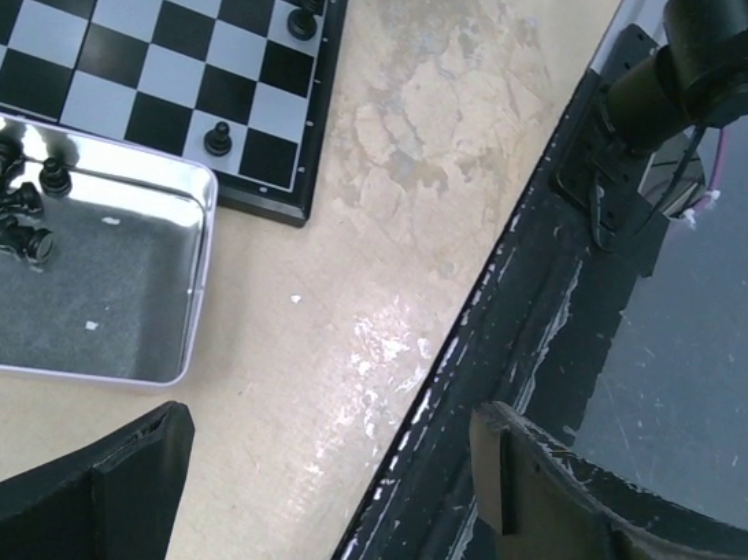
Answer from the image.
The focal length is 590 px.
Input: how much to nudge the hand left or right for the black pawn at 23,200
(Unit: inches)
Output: left: 6.6 inches
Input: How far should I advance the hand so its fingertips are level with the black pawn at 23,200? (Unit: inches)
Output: 6.3 inches
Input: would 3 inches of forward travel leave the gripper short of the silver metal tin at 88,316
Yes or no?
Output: yes
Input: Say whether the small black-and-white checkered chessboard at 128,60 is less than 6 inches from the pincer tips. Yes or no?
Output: no
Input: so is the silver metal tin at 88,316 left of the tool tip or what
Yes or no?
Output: yes
